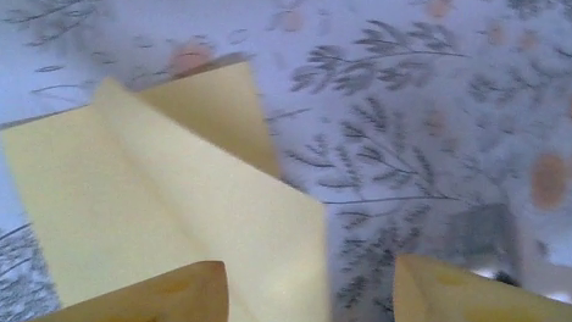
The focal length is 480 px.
**Is the gripper pointing at the paper plane at pixel (151, 193) tightly enough, meaning within 5 centimetres? Return JSON.**
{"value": false}

**Given the gripper's current pointing direction, how far ahead of the fingertips is the paper plane at pixel (151, 193)? (in centimetres) Return JSON.**
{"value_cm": 8.5}

